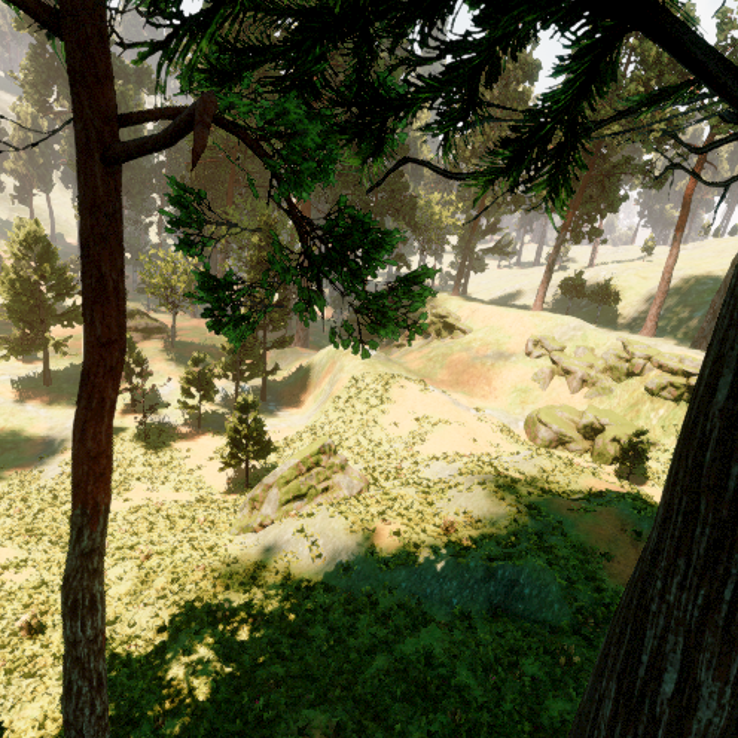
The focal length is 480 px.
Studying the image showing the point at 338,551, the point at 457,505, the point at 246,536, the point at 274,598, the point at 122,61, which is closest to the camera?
the point at 274,598

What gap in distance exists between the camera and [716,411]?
16.4 feet

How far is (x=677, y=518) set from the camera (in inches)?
209

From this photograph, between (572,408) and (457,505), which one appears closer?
(457,505)

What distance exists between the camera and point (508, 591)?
14.6 m

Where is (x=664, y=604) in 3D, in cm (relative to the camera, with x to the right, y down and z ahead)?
(338, 272, 538)

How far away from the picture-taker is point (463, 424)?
1352 inches

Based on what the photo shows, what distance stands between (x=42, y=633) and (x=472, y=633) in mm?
14070

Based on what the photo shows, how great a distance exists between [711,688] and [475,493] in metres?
14.9

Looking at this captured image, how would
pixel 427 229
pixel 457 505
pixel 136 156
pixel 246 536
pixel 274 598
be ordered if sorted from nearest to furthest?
pixel 136 156
pixel 274 598
pixel 457 505
pixel 246 536
pixel 427 229

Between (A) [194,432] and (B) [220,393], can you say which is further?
(B) [220,393]

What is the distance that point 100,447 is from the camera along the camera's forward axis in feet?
22.8

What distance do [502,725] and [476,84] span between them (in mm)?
12883

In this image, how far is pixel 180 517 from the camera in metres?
24.3

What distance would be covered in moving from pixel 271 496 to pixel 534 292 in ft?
200

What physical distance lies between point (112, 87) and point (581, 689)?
15055 mm

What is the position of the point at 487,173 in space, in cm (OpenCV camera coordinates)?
(150, -247, 637)

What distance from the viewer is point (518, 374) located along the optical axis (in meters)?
41.0

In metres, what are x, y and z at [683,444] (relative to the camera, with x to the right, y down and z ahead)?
(3.49, 0.86, 5.37)

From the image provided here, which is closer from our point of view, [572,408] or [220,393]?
[572,408]

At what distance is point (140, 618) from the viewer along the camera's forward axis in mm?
15588

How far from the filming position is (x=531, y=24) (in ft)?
16.3

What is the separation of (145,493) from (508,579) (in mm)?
22058
